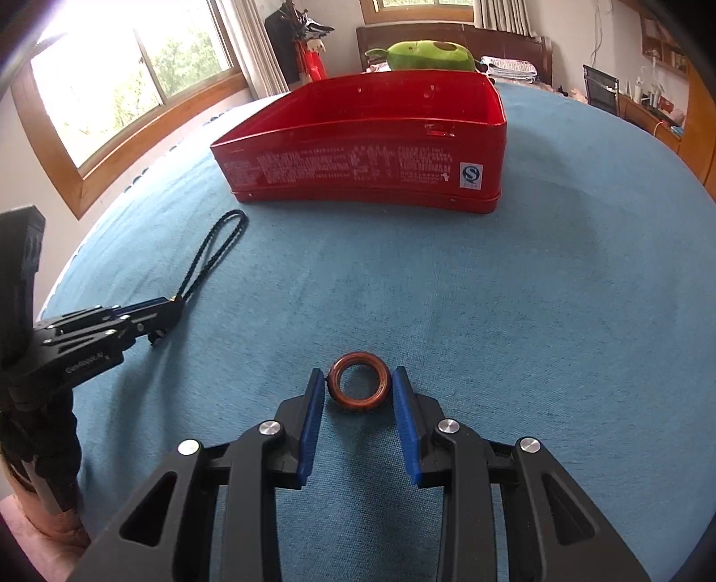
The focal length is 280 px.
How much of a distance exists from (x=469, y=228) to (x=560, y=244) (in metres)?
0.068

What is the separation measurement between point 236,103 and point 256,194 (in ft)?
6.247

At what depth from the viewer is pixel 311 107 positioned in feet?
1.059

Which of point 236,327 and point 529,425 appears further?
point 236,327

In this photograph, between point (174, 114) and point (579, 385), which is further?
point (174, 114)

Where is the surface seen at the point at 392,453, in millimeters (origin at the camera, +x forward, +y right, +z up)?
(108, 15, -65)

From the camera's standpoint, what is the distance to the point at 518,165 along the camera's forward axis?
0.203 meters

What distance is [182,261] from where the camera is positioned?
0.700 ft

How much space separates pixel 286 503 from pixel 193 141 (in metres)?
0.761

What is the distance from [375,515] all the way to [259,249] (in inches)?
7.38

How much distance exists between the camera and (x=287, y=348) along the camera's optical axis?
0.482 ft

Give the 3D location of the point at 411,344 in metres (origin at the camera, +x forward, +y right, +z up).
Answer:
(0.134, 0.027, -0.020)

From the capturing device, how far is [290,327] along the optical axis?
0.153 metres

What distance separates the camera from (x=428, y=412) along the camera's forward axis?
0.282ft

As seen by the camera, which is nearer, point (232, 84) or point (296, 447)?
point (296, 447)

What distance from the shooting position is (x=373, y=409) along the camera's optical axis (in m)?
0.121

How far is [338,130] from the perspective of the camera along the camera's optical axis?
156mm

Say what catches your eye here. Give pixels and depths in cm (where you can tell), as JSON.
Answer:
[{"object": "tin box", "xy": [358, 148], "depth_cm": 16.4}, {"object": "plush toy", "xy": [430, 56]}, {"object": "ring", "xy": [358, 383]}, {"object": "bed", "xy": [560, 314], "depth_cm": 12.4}]
